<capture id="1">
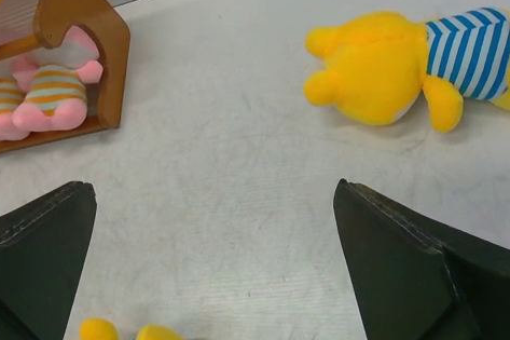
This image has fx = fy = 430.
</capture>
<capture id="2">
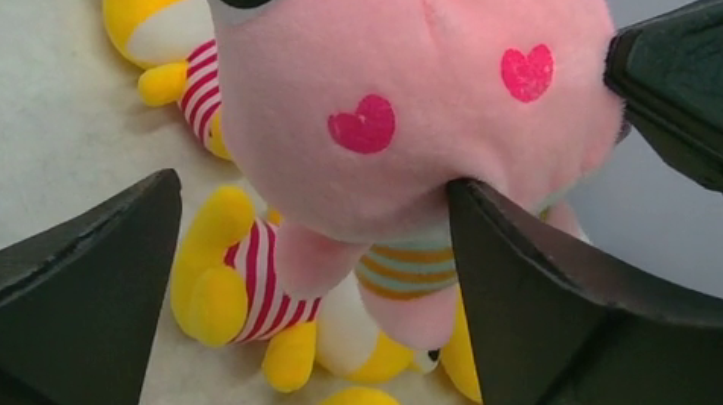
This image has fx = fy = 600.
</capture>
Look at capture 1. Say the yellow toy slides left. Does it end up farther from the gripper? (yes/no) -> no
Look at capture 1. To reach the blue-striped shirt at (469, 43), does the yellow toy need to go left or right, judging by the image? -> right
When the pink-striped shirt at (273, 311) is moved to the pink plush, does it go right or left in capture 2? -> right
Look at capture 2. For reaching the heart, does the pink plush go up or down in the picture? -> down
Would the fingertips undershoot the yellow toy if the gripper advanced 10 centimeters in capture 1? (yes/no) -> yes
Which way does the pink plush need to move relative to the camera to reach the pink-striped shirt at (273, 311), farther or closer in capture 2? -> farther
